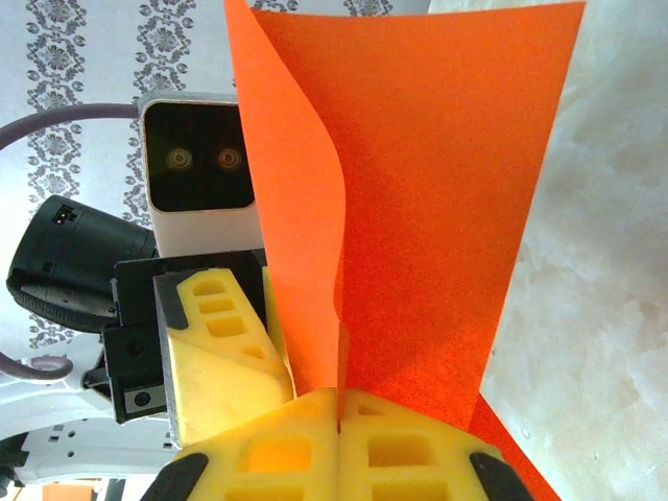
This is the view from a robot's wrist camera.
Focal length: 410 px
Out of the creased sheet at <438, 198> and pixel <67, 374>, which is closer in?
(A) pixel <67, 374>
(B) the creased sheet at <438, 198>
(B) the creased sheet at <438, 198>
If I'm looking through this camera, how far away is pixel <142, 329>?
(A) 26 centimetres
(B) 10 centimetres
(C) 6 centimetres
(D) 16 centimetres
(D) 16 centimetres
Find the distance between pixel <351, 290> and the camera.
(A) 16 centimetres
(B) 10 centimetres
(B) 10 centimetres
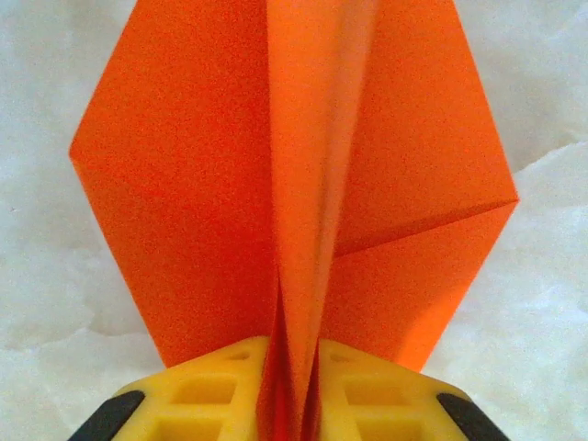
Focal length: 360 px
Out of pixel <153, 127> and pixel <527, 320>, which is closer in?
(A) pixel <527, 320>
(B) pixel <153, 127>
(B) pixel <153, 127>
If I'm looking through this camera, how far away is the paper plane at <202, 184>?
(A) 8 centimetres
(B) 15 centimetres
(A) 8 centimetres
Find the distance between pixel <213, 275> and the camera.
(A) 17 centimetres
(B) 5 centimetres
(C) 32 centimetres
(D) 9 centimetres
(D) 9 centimetres
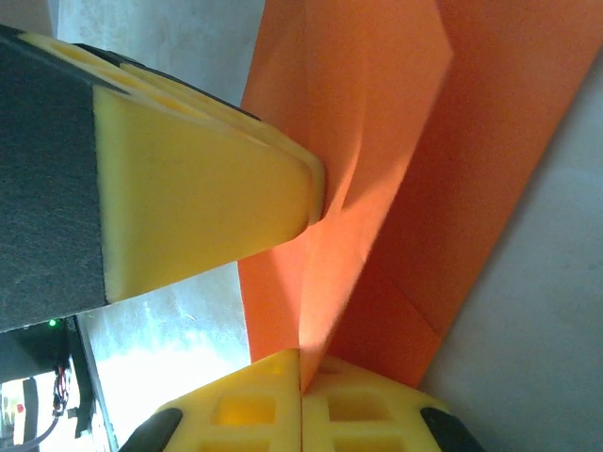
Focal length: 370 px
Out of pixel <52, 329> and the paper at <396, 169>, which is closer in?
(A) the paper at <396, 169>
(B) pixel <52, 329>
(A) the paper at <396, 169>
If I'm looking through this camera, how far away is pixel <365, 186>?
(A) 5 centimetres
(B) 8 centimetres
(B) 8 centimetres
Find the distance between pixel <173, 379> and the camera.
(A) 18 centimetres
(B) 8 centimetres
(A) 18 centimetres
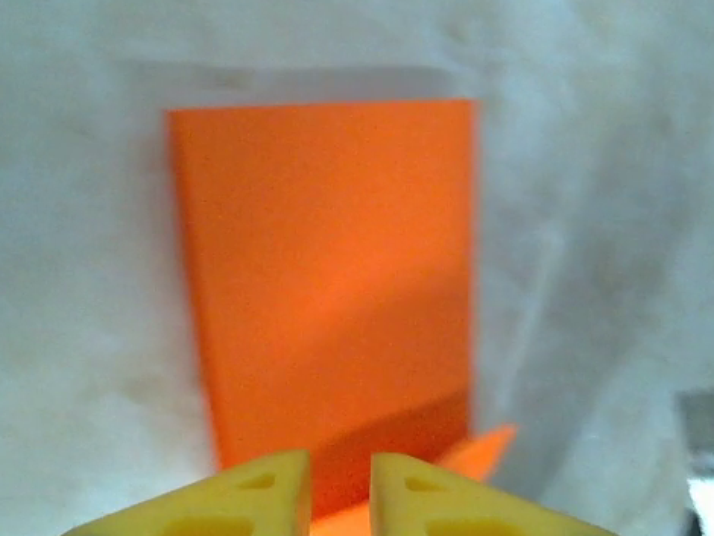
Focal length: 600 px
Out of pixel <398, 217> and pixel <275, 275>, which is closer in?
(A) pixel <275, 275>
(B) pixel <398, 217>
(A) pixel <275, 275>
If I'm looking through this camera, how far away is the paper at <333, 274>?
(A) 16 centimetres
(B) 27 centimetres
(A) 16 centimetres
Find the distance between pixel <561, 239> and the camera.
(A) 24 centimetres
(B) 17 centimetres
(A) 24 centimetres
